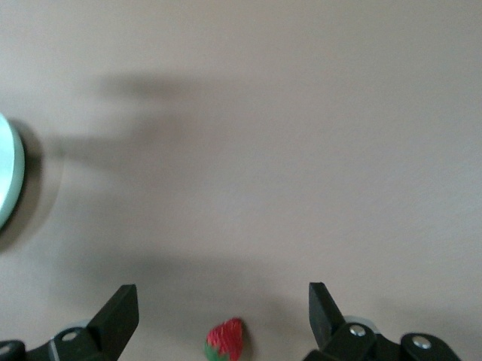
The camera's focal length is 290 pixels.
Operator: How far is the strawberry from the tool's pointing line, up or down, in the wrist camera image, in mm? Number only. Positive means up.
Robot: -73
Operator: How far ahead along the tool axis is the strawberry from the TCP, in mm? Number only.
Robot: 56
